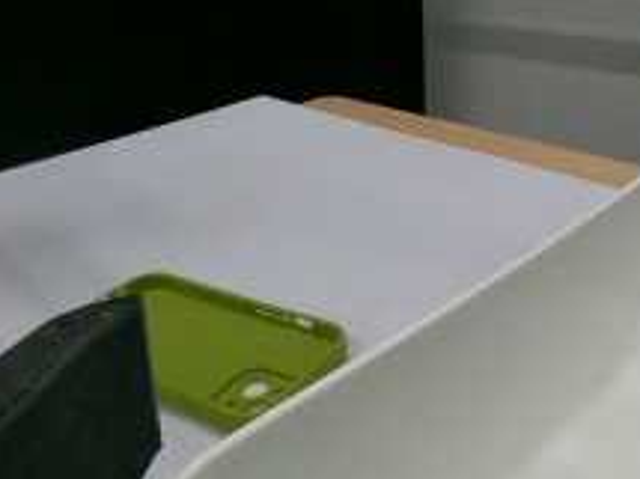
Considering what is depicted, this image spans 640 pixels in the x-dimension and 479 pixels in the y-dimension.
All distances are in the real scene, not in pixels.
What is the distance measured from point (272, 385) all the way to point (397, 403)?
0.14 meters

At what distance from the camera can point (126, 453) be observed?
83 mm

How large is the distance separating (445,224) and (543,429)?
214mm

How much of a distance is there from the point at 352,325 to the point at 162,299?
0.391 ft

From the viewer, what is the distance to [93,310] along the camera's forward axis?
85mm

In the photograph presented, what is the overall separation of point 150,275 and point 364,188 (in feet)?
0.59

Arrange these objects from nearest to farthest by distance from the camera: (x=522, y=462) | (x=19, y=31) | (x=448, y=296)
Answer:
(x=522, y=462) → (x=448, y=296) → (x=19, y=31)

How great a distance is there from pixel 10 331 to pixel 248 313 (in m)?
0.14

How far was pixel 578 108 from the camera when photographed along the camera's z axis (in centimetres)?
158.1

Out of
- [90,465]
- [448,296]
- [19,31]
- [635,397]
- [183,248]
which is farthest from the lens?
[19,31]

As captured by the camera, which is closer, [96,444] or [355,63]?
[96,444]

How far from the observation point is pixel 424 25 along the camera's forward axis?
1.88 meters

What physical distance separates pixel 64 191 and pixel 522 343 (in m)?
0.47

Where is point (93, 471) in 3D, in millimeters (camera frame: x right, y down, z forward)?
(-25, 26, 76)

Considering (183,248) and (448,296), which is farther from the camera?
(183,248)

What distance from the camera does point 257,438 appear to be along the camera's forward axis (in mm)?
148

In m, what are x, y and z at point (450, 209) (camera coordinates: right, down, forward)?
(0.094, -0.021, 0.453)

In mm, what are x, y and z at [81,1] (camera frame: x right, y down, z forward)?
(-388, -394, 1156)

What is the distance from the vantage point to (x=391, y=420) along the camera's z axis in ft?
0.58

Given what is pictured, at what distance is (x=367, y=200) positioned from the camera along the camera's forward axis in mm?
486

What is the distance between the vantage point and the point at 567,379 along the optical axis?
241 millimetres

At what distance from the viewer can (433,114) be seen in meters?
1.98

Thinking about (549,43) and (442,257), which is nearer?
(442,257)
